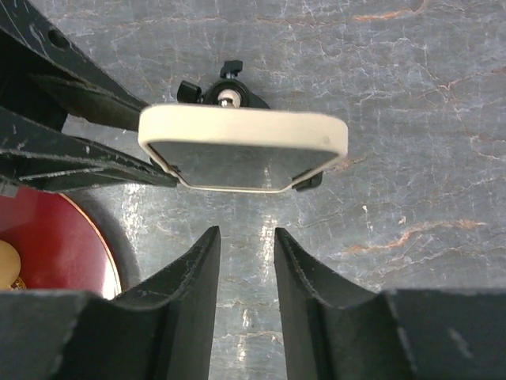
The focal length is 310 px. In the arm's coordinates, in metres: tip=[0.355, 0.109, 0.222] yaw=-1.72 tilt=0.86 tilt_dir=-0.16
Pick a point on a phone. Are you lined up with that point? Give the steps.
Phone: pixel (217, 148)
Going straight down, the gripper lands at: (245, 208)
Gap right in the picture ≈ -0.011 m
Gap up in the picture ≈ 0.036 m
Picture right, in the arm's axes = (cos(yaw), sin(yaw)) = (cos(-1.72), sin(-1.72)) = (-0.149, -0.989)
Picture up, in the arm's axes = (-sin(yaw), cos(yaw)) = (0.989, -0.149)
Move = gap right × picture right + gap up × picture up = -0.011 × (-0.149, -0.989) + 0.036 × (0.989, -0.149) = (0.037, 0.006) m
Goal = tip + move = (0.355, 0.109) + (0.037, 0.006) = (0.392, 0.115) m
Distance to move = √(0.037² + 0.006²) = 0.037 m
Lined up (within 0.02 m)? 0.037 ≥ 0.02, so no
